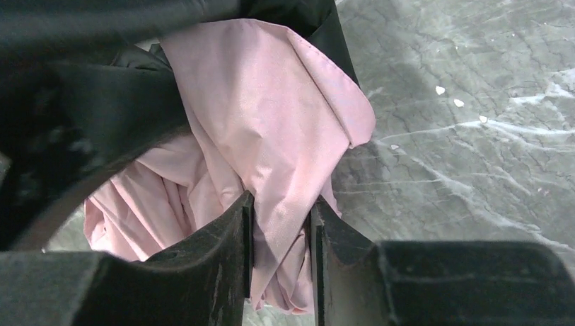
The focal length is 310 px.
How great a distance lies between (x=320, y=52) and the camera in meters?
0.118

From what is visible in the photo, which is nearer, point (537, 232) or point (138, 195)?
point (537, 232)

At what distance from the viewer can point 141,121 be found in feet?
0.425

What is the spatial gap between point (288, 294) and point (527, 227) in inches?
4.54

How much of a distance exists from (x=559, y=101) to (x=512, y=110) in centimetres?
1.7

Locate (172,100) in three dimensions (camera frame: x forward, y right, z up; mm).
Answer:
(140, -52, 28)

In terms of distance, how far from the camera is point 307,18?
4.87 inches

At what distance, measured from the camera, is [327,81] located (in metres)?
0.118

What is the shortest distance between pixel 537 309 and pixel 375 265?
0.051 feet

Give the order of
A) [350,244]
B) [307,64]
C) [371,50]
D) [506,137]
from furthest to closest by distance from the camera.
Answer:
[371,50] → [506,137] → [307,64] → [350,244]

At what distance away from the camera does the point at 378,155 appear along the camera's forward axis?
165mm

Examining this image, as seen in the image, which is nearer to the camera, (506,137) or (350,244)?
(350,244)

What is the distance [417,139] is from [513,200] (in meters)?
0.052

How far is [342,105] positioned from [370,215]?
76mm

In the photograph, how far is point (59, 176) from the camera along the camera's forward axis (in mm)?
112

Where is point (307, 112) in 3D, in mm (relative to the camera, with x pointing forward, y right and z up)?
(122, 8, 20)

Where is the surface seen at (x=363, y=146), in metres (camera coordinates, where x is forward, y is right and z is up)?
(0.167, 0.042, 0.009)

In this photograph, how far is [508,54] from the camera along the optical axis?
136 millimetres

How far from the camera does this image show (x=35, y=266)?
1.31 inches

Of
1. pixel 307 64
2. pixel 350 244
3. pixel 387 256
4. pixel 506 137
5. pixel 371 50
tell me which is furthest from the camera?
pixel 371 50

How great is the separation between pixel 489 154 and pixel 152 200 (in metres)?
0.173

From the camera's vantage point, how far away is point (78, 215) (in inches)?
10.89
